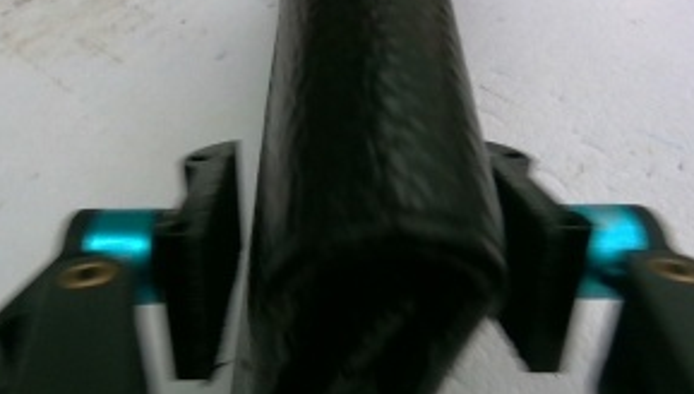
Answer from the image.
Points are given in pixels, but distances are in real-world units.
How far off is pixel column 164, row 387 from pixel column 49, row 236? About 6.6 cm
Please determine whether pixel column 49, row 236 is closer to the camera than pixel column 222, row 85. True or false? True
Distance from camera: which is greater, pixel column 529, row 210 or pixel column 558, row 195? Pixel column 558, row 195
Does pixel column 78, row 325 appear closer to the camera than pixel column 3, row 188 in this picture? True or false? True
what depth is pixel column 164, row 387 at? About 11.7 cm
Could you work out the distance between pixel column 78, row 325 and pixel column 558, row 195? About 13.4 cm
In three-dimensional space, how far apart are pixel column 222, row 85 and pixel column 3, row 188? About 8.1 cm
